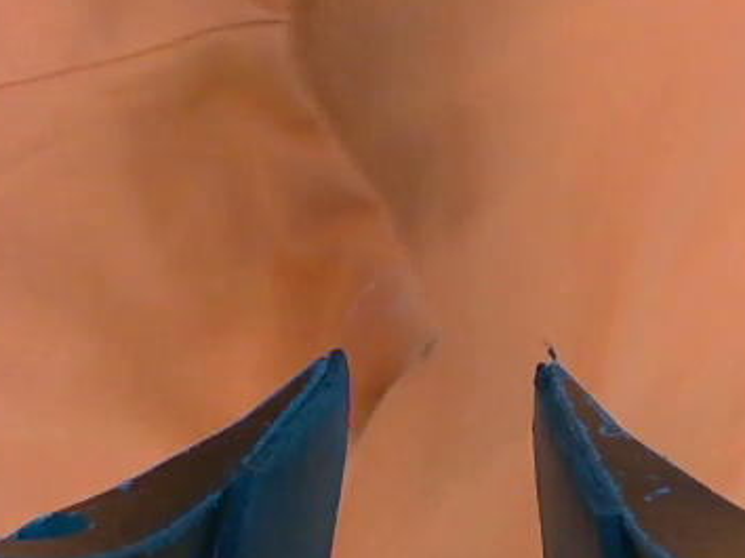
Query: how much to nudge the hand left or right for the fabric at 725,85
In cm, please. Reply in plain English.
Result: About 7.6 centimeters right, I think.
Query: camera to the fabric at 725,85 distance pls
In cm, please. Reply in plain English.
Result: Looks like 23.1 centimeters.
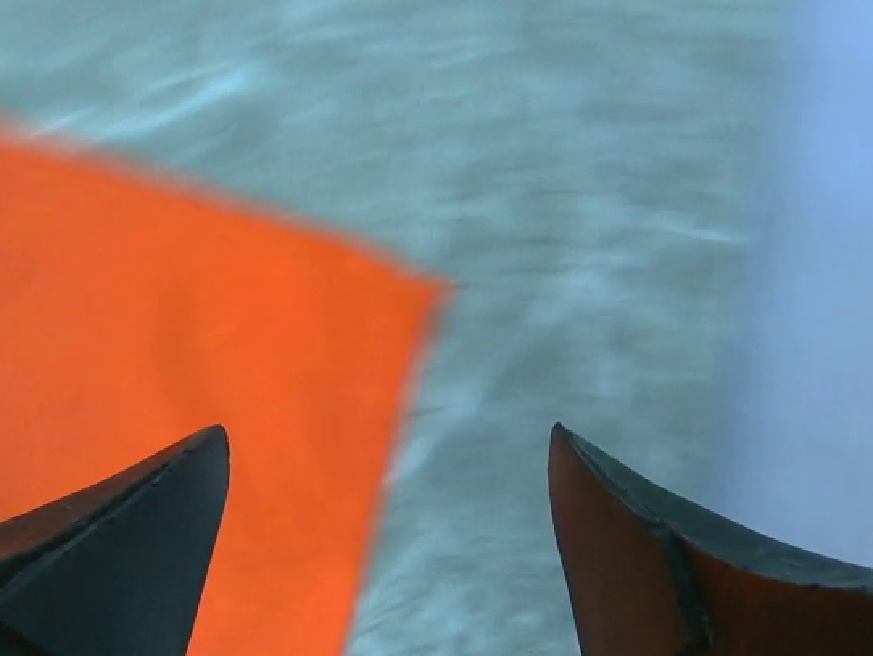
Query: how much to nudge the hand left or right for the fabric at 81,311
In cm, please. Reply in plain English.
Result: About 12.2 centimeters left, I think.
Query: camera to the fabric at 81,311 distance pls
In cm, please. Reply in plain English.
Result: Looks like 24.4 centimeters.
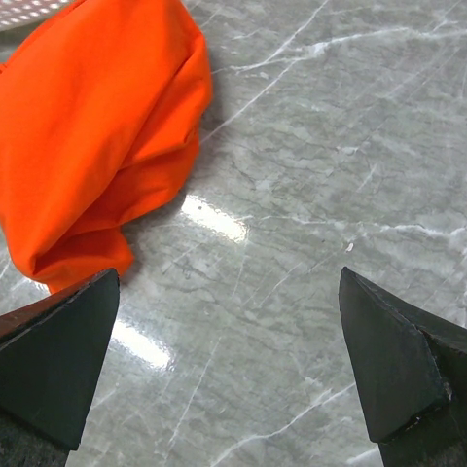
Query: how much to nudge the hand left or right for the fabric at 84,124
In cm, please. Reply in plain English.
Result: About 11.3 centimeters left, I think.
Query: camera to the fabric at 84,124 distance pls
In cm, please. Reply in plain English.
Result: Looks like 28.5 centimeters.
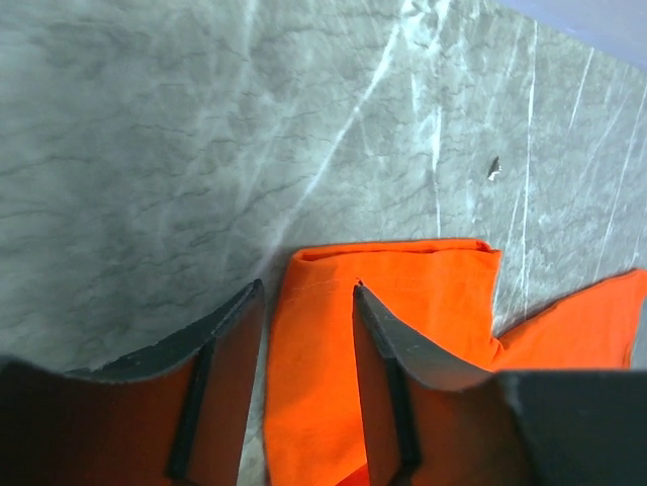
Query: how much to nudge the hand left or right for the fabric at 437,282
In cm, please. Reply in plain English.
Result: About 6.9 centimeters right, I think.
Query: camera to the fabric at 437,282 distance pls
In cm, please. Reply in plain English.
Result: Looks like 21.8 centimeters.
